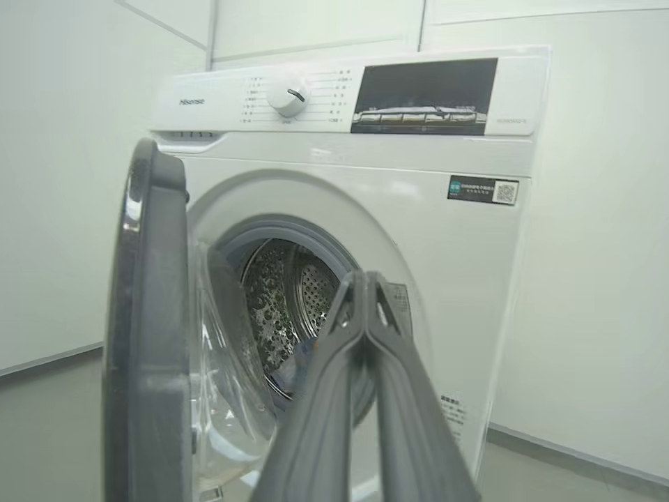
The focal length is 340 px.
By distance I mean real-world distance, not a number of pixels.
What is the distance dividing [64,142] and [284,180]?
89.8cm

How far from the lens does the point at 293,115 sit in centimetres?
44.2

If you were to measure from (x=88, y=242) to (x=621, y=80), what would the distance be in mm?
1489

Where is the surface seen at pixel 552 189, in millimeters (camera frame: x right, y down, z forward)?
(525, -148, 795)

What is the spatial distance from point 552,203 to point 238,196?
0.732 meters

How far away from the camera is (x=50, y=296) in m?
1.023

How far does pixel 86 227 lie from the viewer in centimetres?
106.3

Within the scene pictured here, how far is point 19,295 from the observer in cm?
96.1

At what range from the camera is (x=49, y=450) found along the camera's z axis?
30.37 inches

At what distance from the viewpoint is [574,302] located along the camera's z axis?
80.8 cm

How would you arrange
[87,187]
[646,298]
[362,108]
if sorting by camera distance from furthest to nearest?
1. [87,187]
2. [646,298]
3. [362,108]

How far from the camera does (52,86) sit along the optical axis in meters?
0.931

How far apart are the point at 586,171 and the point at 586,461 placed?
0.746 m

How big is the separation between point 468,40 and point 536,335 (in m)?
0.774

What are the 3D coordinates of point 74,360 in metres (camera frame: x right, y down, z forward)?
(-0.915, 0.385, 1.182)

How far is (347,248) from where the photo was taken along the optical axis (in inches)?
16.19

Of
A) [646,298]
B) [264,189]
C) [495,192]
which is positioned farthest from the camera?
[646,298]

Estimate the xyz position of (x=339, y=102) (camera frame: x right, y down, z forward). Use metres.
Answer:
(0.006, -0.173, 0.410)

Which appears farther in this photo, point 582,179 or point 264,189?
point 582,179

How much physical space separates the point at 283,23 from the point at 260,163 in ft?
2.850

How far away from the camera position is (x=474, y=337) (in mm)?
332

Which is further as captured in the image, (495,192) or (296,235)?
(296,235)

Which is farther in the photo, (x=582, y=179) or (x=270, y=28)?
(x=270, y=28)
